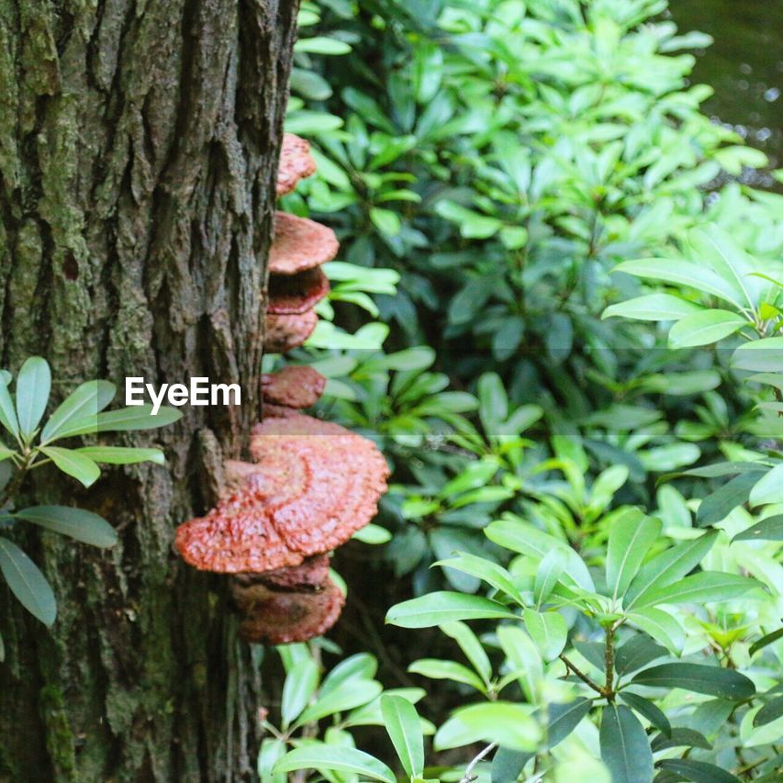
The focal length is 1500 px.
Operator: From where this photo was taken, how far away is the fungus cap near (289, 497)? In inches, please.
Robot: 49.2 in.
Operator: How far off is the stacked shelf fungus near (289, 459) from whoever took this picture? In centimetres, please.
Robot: 131.5 cm.
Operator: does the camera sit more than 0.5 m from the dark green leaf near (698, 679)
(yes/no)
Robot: Yes.
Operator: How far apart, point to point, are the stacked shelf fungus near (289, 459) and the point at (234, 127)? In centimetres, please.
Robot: 29.1 cm.
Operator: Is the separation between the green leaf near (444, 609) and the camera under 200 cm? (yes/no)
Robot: Yes.
